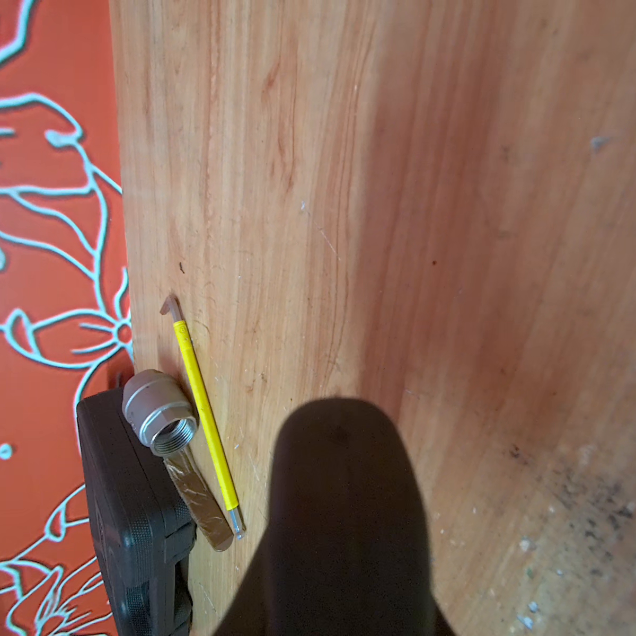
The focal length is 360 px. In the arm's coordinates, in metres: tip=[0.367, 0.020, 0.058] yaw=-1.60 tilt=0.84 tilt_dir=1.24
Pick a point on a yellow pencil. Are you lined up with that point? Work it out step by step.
Yellow pencil: at (170, 308)
Spot straight below the gripper: (438, 438)
Gap right in the picture ≈ -0.258 m
Gap up in the picture ≈ -0.001 m
Picture right, in the arm's axes = (cos(yaw), sin(yaw)) = (cos(-1.60), sin(-1.60)) = (-0.029, -1.000)
Picture up, in the arm's axes = (-sin(yaw), cos(yaw)) = (1.000, -0.029)
Move = gap right · picture right + gap up · picture up = -0.258 · (-0.029, -1.000) + (-0.001) · (1.000, -0.029) = (0.006, 0.258) m
Goal = tip + move = (0.367, 0.020) + (0.006, 0.258) = (0.373, 0.278) m
Distance to move = √(0.006² + 0.258²) = 0.258 m
Lined up (within 0.02 m)? 0.258 ≥ 0.02, so no
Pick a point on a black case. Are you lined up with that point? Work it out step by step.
Black case: at (141, 524)
Spot straight below the gripper: (438, 438)
Gap right in the picture ≈ -0.239 m
Gap up in the picture ≈ -0.167 m
Picture right, in the arm's axes = (cos(yaw), sin(yaw)) = (cos(-1.60), sin(-1.60)) = (-0.029, -1.000)
Picture up, in the arm's axes = (-sin(yaw), cos(yaw)) = (1.000, -0.029)
Move = gap right · picture right + gap up · picture up = -0.239 · (-0.029, -1.000) + (-0.167) · (1.000, -0.029) = (-0.160, 0.244) m
Goal = tip + move = (0.367, 0.020) + (-0.160, 0.244) = (0.207, 0.264) m
Distance to move = √((-0.160)² + 0.244²) = 0.292 m
Lined up (within 0.02 m)? 0.292 ≥ 0.02, so no
